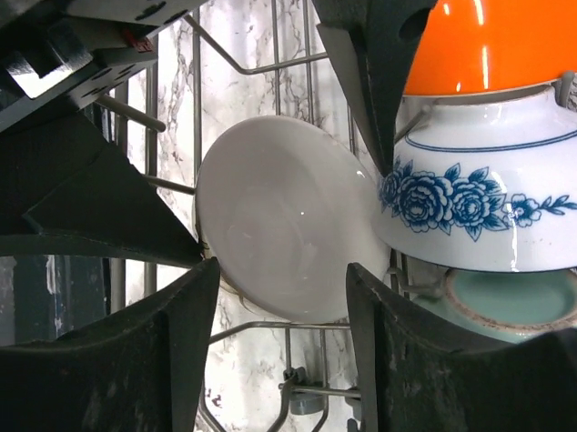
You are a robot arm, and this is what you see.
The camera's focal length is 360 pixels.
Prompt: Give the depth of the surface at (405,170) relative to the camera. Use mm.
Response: 160 millimeters

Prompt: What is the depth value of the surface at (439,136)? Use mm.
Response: 153 millimeters

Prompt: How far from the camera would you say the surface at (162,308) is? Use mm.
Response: 89 millimeters

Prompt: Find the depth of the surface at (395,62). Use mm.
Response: 95 millimeters

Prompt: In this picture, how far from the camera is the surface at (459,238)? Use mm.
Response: 139 millimeters

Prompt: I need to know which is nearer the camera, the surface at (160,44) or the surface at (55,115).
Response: The surface at (55,115)

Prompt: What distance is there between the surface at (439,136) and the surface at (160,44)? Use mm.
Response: 315 millimeters

